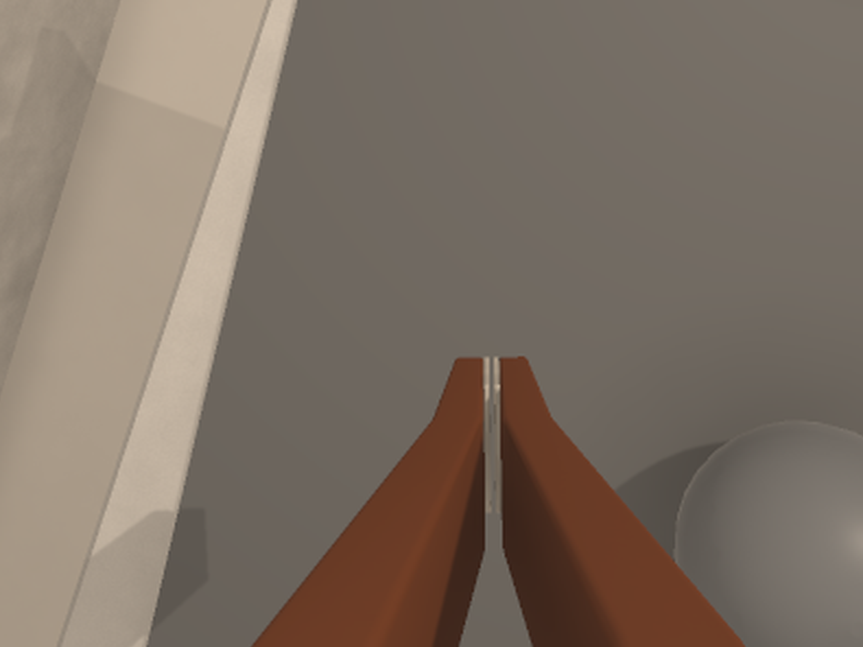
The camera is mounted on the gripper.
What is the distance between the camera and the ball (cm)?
19.5

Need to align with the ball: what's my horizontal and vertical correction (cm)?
right: 7.2, then down: 4.6

